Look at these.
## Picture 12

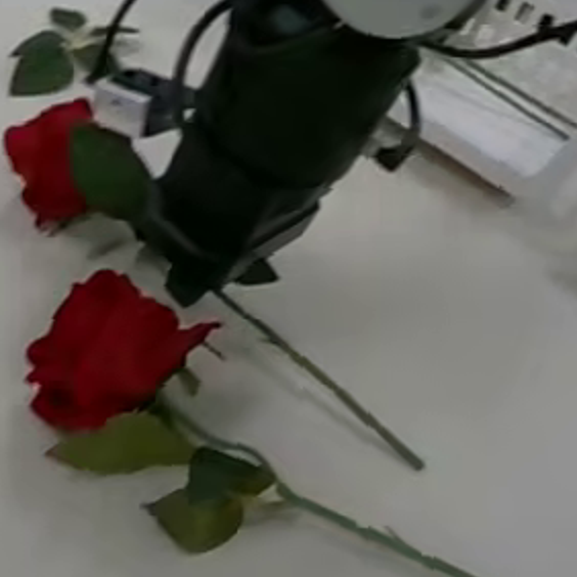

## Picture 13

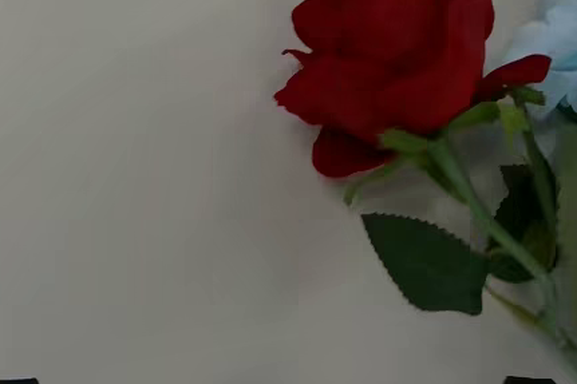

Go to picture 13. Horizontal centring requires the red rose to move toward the left.
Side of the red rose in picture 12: left.
